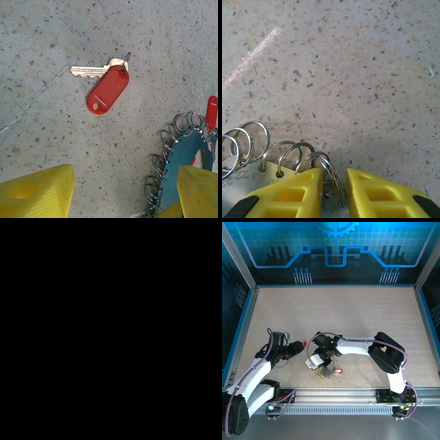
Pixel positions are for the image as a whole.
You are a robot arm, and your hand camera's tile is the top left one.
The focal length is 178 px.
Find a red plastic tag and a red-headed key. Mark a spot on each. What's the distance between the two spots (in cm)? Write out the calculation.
Red plastic tag: pixel (108, 90), depth ≈ 15.0 cm
Red-headed key: pixel (211, 112), depth ≈ 24.6 cm
Difference across the image ≈ 13.8 cm
Depth difference = 24.6 - 15.0 = 9.6 cm
Straight-line distance = √(difference across the image² + depth difference²) = √(13.8² + 9.6²) = 16.8 cm
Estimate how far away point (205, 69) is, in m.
0.234
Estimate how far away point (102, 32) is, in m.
0.146
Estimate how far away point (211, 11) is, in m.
0.231
